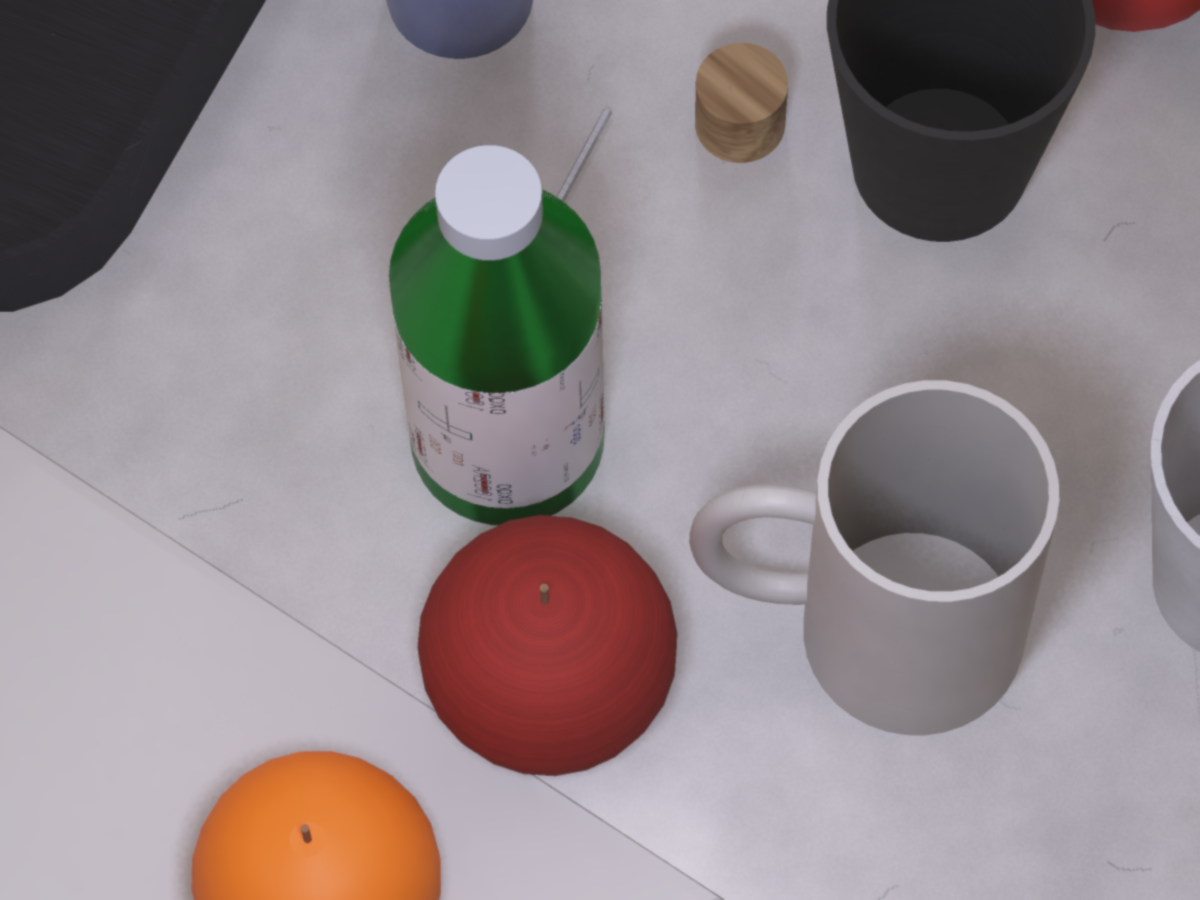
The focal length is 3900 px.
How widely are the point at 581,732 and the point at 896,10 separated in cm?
26.7

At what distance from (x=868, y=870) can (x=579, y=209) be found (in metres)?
0.245

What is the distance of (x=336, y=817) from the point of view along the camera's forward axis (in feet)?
3.718

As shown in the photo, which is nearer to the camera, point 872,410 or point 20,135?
point 872,410

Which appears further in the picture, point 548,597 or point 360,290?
point 360,290

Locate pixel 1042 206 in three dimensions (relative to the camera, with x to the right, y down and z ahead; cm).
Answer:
(14.6, -8.0, 128.6)

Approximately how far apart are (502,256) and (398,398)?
0.164 m

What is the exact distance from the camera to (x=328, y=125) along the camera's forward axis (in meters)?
1.301

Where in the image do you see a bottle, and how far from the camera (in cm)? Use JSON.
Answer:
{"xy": [499, 341], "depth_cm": 112.9}

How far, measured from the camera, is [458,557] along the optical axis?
3.859ft

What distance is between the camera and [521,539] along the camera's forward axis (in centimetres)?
116.7

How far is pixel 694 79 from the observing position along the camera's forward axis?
4.289 ft

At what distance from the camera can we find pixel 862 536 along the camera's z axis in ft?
4.022

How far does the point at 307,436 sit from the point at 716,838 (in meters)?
0.188

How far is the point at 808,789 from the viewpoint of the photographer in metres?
1.204

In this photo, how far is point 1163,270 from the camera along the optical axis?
1276mm

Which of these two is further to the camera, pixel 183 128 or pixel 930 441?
pixel 183 128

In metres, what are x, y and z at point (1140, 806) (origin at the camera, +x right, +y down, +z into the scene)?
(0.167, 0.110, 1.201)
